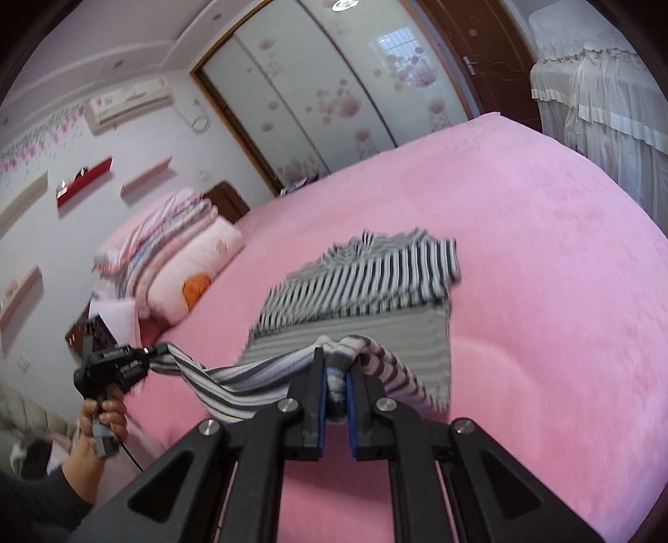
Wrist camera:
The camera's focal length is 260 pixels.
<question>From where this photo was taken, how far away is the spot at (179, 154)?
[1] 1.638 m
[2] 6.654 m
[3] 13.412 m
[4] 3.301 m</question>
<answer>[1]</answer>
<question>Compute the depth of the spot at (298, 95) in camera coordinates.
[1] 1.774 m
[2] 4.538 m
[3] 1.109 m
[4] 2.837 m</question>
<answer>[1]</answer>
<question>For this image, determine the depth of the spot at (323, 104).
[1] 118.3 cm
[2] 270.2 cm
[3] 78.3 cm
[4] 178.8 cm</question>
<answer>[4]</answer>
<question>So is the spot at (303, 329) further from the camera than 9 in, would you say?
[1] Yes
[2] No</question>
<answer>[1]</answer>
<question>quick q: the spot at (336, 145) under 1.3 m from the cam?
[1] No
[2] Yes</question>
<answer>[1]</answer>
